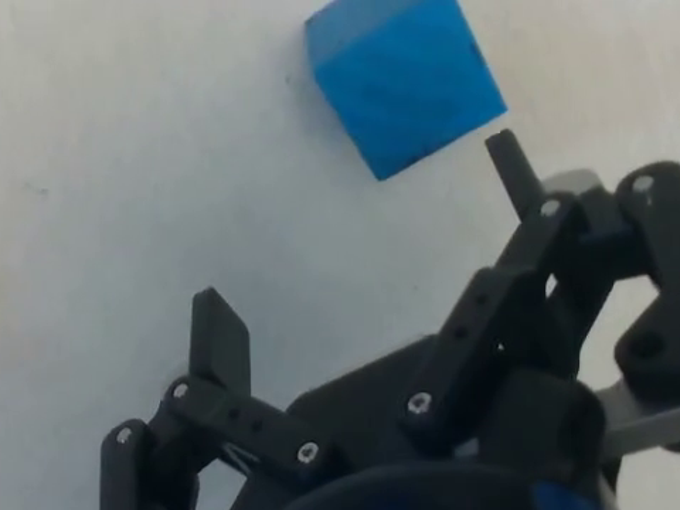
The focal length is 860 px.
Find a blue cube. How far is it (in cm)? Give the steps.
Location: (400, 67)
Edge pixels: (332, 105), (469, 28)
Apparent size = √((469 − 332)² + (105 − 28)²) = 157 px
Physical size ≈ 4.9 cm
Distance from the camera = focal length × physical size / apparent size = 860 × 4.9 / 157 = 26.8 cm
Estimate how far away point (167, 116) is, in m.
0.344
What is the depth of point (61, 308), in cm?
40.2
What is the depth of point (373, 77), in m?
0.283
